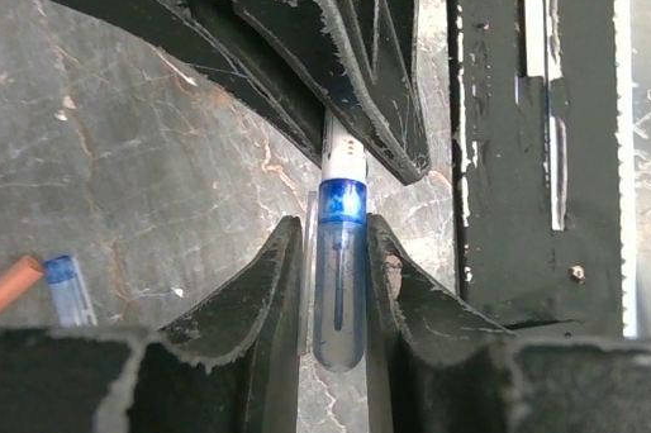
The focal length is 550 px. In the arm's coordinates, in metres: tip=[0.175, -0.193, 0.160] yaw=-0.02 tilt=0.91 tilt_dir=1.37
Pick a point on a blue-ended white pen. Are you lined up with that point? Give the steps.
Blue-ended white pen: at (341, 199)
Spot straight below the gripper: (271, 195)
Error right in the picture ≈ -0.003 m
Error up in the picture ≈ 0.009 m
Picture right, in the arm's axes = (cos(yaw), sin(yaw)) = (cos(-0.02), sin(-0.02)) = (1.000, -0.020)
Picture up, in the arm's axes = (-sin(yaw), cos(yaw)) = (0.020, 1.000)
Move = error right × picture right + error up × picture up = -0.003 × (1.000, -0.020) + 0.009 × (0.020, 1.000) = (-0.003, 0.009) m
Target = tip + move = (0.175, -0.193) + (-0.003, 0.009) = (0.172, -0.184) m
Length of the move = √((-0.003)² + 0.009²) = 0.009 m
Lined up (within 0.02 m)? 0.009 < 0.02, so yes
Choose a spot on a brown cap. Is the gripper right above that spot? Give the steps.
Brown cap: at (24, 272)
Spot straight below the gripper: (271, 195)
Error right in the picture ≈ -0.118 m
Error up in the picture ≈ -0.034 m
Picture right, in the arm's axes = (cos(yaw), sin(yaw)) = (cos(-0.02), sin(-0.02)) = (1.000, -0.020)
Picture up, in the arm's axes = (-sin(yaw), cos(yaw)) = (0.020, 1.000)
Move = error right × picture right + error up × picture up = -0.118 × (1.000, -0.020) + (-0.034) × (0.020, 1.000) = (-0.119, -0.032) m
Target = tip + move = (0.175, -0.193) + (-0.119, -0.032) = (0.056, -0.225) m
Length of the move = √((-0.119)² + (-0.032)²) = 0.123 m
Lined up (within 0.02 m)? 0.123 ≥ 0.02, so no
